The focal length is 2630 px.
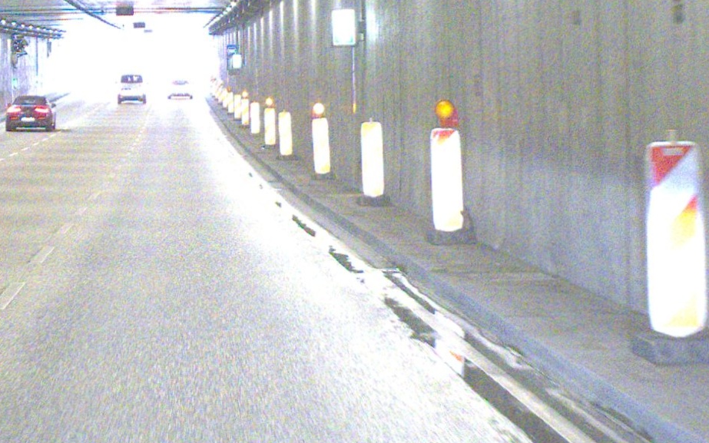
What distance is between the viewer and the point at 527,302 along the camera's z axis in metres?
19.6

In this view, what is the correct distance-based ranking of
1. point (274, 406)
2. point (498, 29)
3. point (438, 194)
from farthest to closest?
1. point (438, 194)
2. point (498, 29)
3. point (274, 406)

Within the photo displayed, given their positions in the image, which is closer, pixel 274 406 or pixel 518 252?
pixel 274 406

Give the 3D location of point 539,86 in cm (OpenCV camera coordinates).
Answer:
(166, -120, 2371)

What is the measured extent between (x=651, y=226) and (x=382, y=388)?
338 centimetres

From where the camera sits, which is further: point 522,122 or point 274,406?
point 522,122

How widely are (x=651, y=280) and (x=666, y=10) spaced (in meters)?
1.78

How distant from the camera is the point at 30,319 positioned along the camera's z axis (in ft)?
63.2

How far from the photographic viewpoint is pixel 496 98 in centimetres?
2733

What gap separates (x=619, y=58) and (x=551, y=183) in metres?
3.55

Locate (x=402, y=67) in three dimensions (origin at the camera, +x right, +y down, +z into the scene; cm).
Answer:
(72, -231, 3973)

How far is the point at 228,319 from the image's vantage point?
1971 centimetres

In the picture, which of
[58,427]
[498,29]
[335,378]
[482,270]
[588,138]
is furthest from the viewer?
[498,29]

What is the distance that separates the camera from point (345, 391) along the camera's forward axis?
14.7m

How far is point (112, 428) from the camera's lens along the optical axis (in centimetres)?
1272

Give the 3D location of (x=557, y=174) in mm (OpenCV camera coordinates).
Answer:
(1729, -399, 22609)

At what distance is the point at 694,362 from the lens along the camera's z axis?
1437cm

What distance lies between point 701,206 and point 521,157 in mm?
10379

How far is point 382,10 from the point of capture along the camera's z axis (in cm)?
4402

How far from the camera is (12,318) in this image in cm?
1920

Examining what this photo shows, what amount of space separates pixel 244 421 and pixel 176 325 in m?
5.62

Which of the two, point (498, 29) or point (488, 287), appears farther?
point (498, 29)

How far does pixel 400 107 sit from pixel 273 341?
20.0 metres
